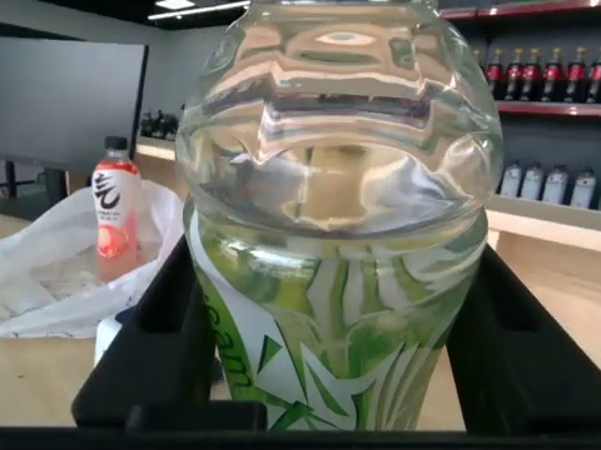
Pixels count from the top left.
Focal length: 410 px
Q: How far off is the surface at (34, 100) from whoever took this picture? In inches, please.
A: 39.0
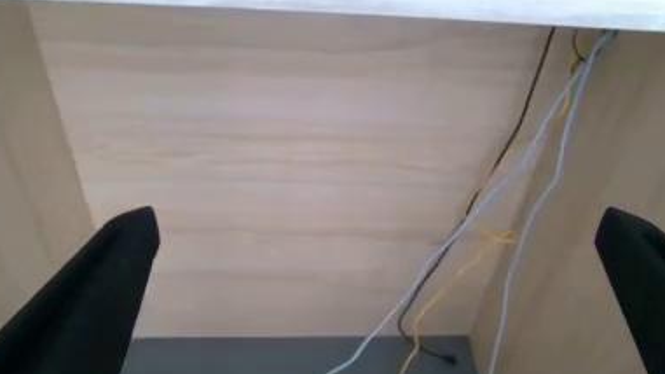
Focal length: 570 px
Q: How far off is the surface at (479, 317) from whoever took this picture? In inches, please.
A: 46.1
